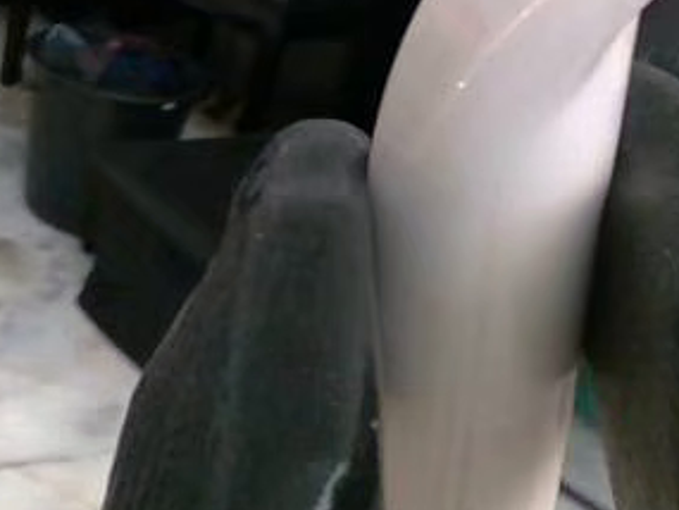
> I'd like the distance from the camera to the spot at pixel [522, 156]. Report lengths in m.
0.074
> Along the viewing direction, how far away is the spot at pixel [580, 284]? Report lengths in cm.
8.1
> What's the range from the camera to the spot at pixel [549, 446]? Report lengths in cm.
10.0
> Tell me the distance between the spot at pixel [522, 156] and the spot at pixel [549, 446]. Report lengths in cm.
3.8
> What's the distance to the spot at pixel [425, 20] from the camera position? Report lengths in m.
0.080
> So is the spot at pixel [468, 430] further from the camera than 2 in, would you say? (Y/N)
Y.
